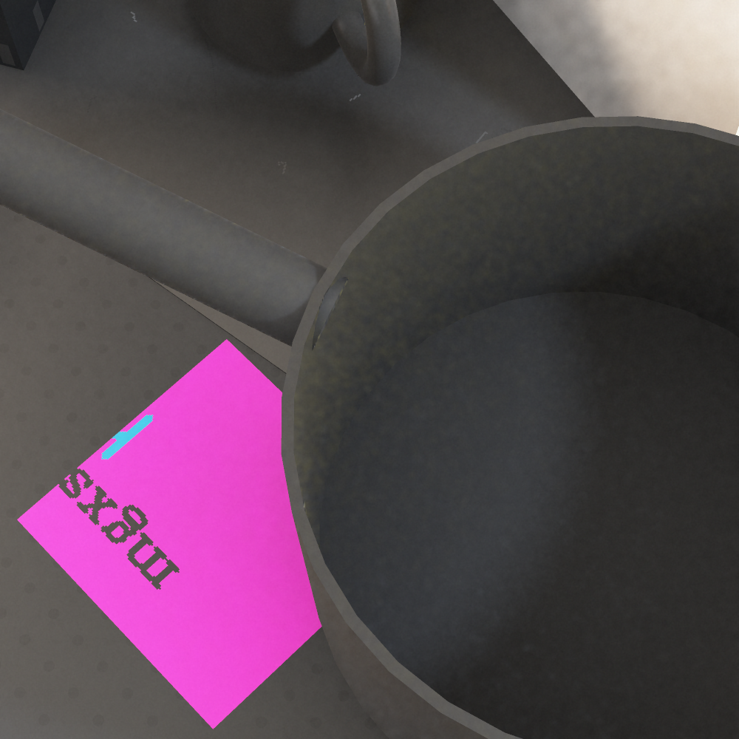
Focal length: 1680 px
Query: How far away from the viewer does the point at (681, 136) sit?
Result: 43.5 cm
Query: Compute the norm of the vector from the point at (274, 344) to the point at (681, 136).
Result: 14.6 cm
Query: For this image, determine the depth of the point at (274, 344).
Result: 51.5 cm
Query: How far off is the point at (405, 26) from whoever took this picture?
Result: 56.2 cm
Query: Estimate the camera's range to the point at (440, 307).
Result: 49.8 cm
